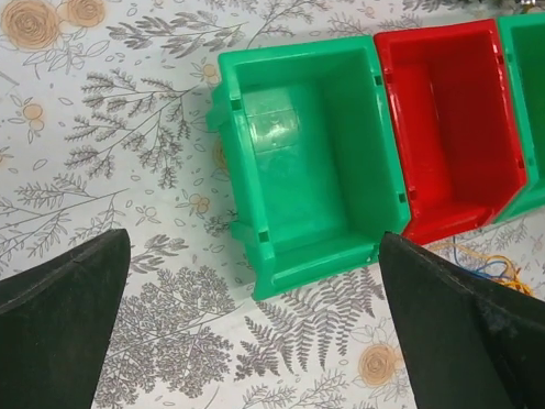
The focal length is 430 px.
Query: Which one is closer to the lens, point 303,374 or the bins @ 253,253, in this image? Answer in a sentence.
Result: Of the two, point 303,374 and the bins @ 253,253, the one nearest the camera is the bins @ 253,253.
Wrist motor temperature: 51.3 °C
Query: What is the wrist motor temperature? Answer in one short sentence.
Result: The wrist motor temperature is 51.3 °C.
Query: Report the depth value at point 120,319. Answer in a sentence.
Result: The scene depth at point 120,319 is 0.332 meters.
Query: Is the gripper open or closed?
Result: It is open.
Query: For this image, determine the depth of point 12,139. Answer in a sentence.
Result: Seen from the camera, point 12,139 lies at a depth of 0.304 meters.
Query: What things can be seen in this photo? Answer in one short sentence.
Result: There are two green plastic bins, a red plastic bin between them, some thin blue and orange-yellow strands, and two dark gripper fingers on a plant-patterned surface.
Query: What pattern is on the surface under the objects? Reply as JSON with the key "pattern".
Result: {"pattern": "leaves and flowers"}
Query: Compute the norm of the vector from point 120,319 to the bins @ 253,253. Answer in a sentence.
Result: Point 120,319 and the bins @ 253,253 are 0.121 meters apart.
